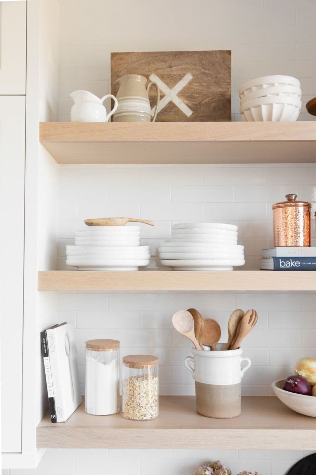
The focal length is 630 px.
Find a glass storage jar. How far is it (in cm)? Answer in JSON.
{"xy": [101, 377], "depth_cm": 197.4}
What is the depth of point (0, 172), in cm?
188.3
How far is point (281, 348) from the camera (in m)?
2.209
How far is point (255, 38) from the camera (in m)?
2.277
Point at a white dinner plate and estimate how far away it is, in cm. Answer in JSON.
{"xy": [107, 262], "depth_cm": 191.6}
